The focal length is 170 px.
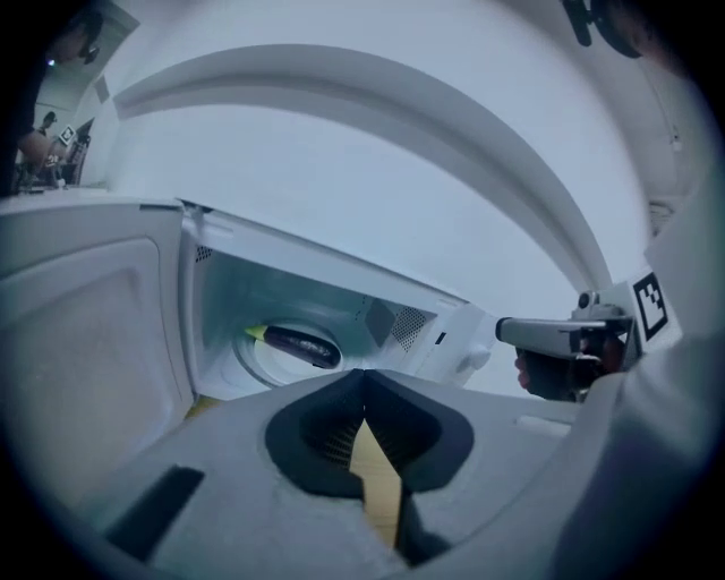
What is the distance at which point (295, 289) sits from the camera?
416 mm

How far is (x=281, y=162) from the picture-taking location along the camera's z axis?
1.443ft

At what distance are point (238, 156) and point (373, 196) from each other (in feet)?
1.632

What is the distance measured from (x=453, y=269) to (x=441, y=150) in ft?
1.303

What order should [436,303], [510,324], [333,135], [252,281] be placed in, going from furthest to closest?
1. [333,135]
2. [252,281]
3. [436,303]
4. [510,324]

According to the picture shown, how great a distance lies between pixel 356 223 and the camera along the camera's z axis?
0.493 meters

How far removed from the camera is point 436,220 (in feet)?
1.617

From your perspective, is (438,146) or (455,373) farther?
(438,146)

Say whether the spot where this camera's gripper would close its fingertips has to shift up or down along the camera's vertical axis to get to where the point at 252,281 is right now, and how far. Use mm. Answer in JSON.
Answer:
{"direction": "up", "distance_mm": 68}

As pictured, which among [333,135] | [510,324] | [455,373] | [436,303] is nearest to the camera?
[510,324]

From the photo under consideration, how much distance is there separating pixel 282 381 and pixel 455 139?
2.583 feet

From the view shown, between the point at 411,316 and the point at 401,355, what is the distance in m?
0.065

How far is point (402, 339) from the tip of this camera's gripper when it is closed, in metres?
0.174

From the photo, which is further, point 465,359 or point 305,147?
point 305,147

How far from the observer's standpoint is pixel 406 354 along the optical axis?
0.834ft

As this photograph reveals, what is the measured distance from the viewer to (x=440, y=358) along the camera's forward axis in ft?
0.787

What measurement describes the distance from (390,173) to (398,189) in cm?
5.5

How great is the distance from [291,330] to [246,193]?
0.503 metres

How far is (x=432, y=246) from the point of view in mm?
512

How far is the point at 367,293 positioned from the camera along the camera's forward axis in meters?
0.172

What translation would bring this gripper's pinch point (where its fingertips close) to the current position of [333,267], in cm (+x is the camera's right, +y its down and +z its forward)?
(-3.5, -7.1, 4.2)

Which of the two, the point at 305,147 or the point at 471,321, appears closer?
the point at 471,321

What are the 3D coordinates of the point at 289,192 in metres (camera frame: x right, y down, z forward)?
(-0.230, -0.297, 0.465)

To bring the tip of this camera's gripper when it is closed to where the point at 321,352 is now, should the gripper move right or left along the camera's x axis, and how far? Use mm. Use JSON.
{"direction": "left", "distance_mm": 77}

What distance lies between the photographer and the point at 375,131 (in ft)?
1.385

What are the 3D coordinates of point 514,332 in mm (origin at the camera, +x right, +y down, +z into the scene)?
(140, 42, 125)

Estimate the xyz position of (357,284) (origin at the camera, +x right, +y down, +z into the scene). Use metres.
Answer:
(-0.006, -0.003, 0.165)
